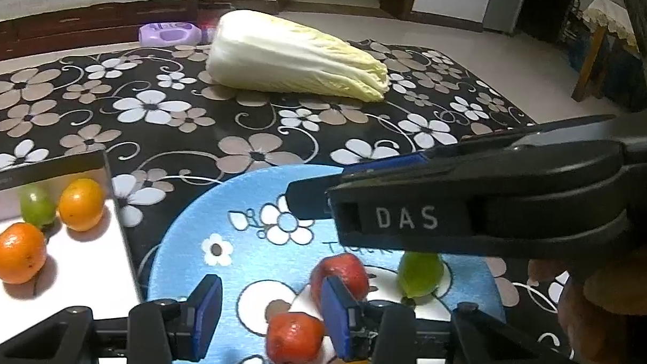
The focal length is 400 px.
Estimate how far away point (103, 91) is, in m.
0.405
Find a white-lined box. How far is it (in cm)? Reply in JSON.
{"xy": [7, 177], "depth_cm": 23.5}
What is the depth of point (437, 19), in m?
2.595
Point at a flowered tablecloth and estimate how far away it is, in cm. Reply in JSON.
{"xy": [146, 108], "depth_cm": 38.2}
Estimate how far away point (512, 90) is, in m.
1.907
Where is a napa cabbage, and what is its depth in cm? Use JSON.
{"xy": [295, 57], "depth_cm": 39.7}
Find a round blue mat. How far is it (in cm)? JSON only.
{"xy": [188, 252], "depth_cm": 23.1}
